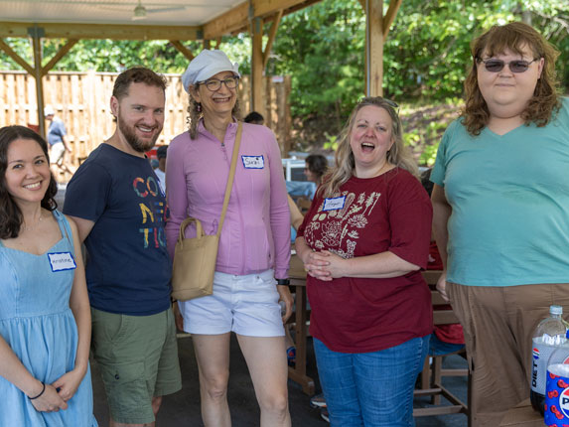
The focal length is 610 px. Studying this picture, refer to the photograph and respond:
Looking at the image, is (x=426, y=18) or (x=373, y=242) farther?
(x=426, y=18)

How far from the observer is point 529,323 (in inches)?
73.3

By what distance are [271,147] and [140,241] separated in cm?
66

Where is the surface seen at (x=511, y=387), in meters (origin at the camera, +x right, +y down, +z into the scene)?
(0.71, 0.55, 1.94)

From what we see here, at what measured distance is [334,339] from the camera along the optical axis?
2.11 m

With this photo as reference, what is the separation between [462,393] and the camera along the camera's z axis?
3.60 metres

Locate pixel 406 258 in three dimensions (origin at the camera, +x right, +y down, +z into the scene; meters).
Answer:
(0.39, 0.15, 1.99)

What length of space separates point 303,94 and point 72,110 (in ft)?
24.3

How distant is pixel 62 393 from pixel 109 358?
259 millimetres

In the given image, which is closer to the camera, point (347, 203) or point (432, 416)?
point (347, 203)

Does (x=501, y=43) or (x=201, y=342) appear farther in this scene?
(x=201, y=342)

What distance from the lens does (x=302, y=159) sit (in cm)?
1244

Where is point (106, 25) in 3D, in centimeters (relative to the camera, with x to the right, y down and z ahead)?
(-317, -335, 1089)

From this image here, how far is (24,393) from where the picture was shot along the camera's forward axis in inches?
68.8

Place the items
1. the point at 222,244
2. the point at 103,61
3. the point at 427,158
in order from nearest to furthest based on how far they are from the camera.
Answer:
the point at 222,244
the point at 427,158
the point at 103,61

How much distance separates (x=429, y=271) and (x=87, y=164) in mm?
1718

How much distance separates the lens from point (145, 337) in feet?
6.83

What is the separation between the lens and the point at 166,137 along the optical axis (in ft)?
46.4

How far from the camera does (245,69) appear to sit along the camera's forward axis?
1957cm

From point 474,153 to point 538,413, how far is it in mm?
797

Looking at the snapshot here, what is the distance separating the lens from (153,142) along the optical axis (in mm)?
2117

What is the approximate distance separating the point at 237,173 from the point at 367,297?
0.65 metres

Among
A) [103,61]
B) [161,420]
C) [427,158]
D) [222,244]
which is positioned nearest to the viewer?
[222,244]
